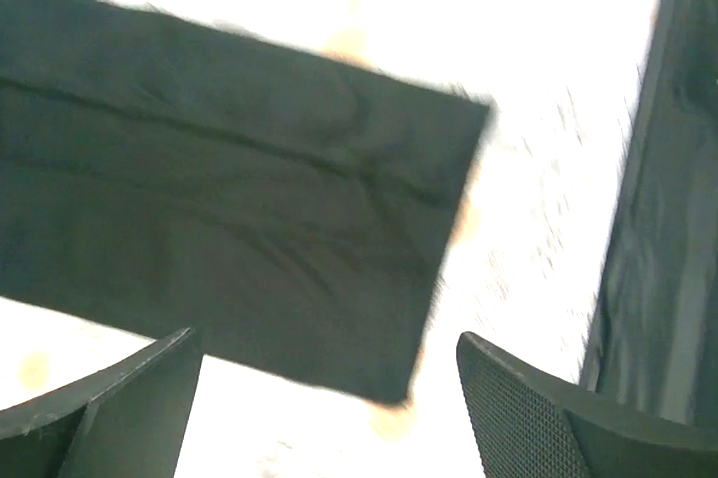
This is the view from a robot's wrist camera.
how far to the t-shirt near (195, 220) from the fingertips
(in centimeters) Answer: about 22.1 cm
